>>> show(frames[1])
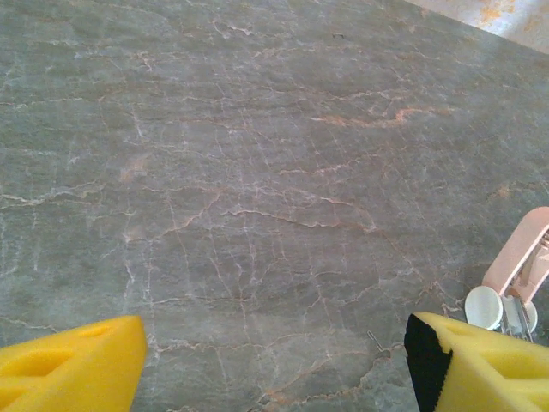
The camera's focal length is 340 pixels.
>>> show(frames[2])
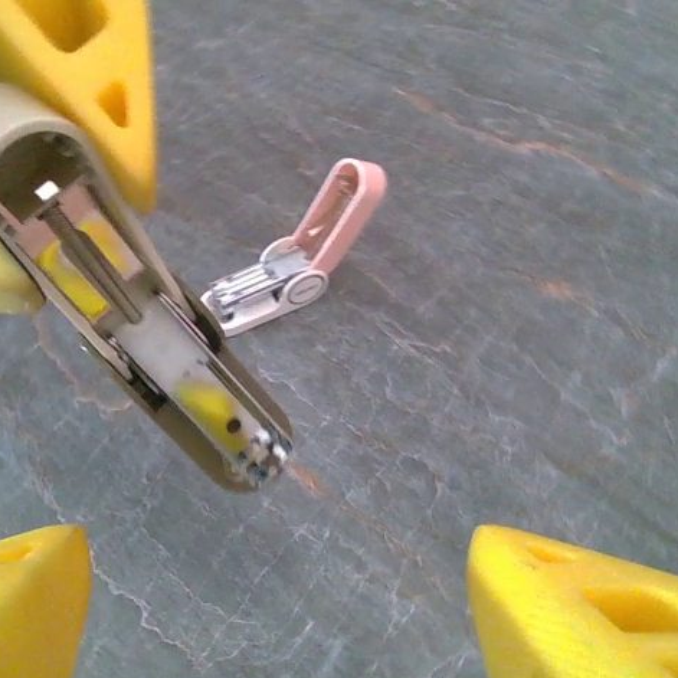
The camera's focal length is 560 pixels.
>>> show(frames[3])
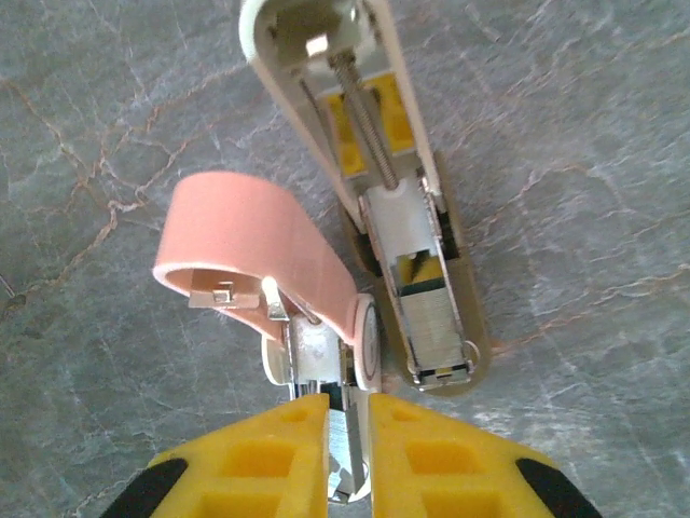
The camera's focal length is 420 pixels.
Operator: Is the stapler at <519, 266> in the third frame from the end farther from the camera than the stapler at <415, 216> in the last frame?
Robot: Yep.
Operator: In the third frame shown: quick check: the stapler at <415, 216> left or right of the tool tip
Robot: Right.
